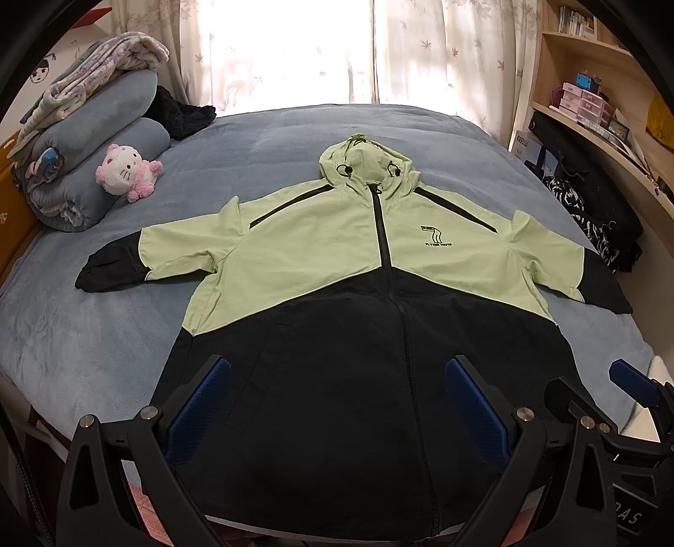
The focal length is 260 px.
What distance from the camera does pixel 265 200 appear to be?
501mm

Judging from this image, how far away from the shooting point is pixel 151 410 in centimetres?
6.3

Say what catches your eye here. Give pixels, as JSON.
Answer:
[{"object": "wide blue-grey bed", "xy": [84, 337]}, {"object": "sheer white leaf-patterned curtains", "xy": [320, 51]}]

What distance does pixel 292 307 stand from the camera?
12.25 inches

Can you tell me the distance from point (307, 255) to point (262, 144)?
55.1 centimetres

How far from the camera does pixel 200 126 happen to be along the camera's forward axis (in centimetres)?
89.1

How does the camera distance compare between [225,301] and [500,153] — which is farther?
[500,153]

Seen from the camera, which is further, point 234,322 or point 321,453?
point 234,322

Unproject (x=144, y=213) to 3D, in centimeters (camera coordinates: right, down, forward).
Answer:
(-49.1, -18.6, 51.4)

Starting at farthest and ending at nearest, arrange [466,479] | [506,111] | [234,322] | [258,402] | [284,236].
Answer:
1. [506,111]
2. [284,236]
3. [234,322]
4. [258,402]
5. [466,479]

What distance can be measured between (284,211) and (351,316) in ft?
0.826

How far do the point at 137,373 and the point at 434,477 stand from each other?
361 mm

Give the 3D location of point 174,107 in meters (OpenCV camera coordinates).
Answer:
(-0.772, -0.855, 0.838)

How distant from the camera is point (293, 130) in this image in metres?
0.783

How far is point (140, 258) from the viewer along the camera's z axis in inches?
15.33

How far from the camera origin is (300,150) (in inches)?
25.88

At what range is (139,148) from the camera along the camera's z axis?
0.622 m

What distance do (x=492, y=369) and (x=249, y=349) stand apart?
280 mm
